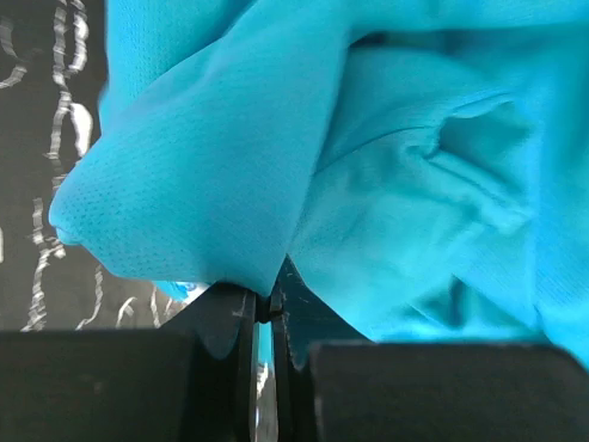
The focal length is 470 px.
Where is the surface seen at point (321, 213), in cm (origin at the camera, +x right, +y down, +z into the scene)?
(1.0, -0.3, 17.0)

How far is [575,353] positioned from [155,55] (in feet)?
0.456

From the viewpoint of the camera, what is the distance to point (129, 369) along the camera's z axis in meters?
0.041

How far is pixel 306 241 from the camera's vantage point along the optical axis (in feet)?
0.560

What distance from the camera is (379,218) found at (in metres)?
0.175

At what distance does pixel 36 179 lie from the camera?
0.240m

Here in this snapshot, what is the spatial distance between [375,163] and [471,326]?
0.287 ft

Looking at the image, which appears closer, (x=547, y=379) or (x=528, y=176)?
(x=547, y=379)

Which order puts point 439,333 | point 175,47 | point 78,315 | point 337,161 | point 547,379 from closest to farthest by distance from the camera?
1. point 547,379
2. point 175,47
3. point 337,161
4. point 439,333
5. point 78,315

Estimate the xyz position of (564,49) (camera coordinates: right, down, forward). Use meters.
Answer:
(0.096, -0.061, 0.167)

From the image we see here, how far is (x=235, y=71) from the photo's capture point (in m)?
0.116

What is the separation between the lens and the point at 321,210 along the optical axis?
170 mm

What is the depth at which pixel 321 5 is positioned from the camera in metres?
0.133

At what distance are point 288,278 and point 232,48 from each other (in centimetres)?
6.4

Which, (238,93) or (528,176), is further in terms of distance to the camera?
(528,176)

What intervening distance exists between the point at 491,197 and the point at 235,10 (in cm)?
11.2

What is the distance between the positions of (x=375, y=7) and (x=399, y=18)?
10mm

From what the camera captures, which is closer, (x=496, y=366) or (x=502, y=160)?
(x=496, y=366)

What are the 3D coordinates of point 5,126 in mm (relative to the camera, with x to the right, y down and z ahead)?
(-151, -50, 233)

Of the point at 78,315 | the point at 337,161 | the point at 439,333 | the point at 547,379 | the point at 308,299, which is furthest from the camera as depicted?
the point at 78,315

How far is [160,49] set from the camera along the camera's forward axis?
0.142m

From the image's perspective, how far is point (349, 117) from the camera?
0.166 meters

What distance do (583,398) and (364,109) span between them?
142 mm
